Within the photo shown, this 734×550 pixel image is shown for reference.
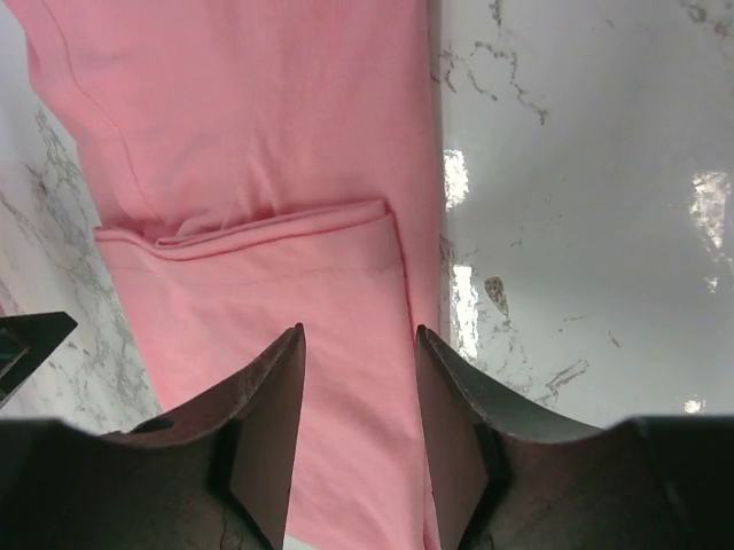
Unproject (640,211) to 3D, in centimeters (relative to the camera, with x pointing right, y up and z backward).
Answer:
(8.1, 1.9, -13.1)

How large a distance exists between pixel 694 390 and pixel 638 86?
0.316 ft

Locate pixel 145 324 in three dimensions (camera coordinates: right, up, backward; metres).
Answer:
(-0.131, -0.029, -0.266)

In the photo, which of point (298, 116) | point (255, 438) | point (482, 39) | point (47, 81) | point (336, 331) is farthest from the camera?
point (47, 81)

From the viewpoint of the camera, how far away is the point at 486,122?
14.3 cm

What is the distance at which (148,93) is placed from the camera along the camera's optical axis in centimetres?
19.4

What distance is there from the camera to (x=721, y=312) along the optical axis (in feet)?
0.428

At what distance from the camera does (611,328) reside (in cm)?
14.8

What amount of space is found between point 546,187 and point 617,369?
0.222 ft

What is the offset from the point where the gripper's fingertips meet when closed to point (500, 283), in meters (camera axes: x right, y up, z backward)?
(0.051, 0.018, -0.013)

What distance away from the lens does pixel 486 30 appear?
5.23 inches

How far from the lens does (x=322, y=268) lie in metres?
0.179

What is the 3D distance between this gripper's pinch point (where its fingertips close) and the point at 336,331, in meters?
0.046

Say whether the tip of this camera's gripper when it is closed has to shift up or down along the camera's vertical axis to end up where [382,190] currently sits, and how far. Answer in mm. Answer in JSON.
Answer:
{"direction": "up", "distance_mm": 51}

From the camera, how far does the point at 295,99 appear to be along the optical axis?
16.2 centimetres

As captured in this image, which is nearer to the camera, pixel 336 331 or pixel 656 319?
pixel 656 319

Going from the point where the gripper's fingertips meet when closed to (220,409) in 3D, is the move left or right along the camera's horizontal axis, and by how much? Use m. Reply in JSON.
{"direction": "left", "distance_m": 0.025}

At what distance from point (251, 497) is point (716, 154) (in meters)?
0.140

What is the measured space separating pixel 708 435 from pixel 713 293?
0.123m

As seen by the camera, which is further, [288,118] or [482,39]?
[288,118]

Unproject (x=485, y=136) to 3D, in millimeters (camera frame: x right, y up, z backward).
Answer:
(39, 45, -145)

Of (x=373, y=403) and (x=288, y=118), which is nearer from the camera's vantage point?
(x=288, y=118)

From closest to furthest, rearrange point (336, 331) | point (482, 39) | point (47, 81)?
point (482, 39) < point (336, 331) < point (47, 81)

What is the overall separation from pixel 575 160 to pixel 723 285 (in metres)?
0.055

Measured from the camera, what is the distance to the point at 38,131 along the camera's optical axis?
0.271 meters

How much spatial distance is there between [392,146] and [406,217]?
25 millimetres

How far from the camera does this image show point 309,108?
0.161m
